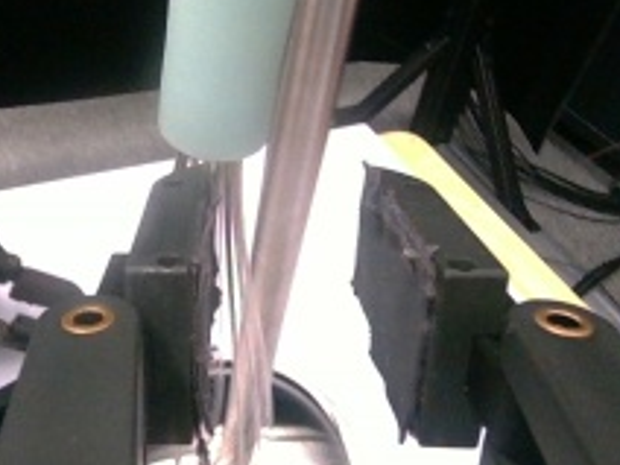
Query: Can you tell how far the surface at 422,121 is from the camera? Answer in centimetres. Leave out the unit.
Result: 161.7
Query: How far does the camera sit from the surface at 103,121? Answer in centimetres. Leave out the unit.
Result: 143.6
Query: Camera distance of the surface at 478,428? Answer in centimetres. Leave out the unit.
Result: 8.4
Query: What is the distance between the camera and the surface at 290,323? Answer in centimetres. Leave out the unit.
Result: 43.6
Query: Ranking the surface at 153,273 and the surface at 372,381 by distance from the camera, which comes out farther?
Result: surface at 372,381
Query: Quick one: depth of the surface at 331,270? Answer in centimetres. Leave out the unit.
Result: 47.4
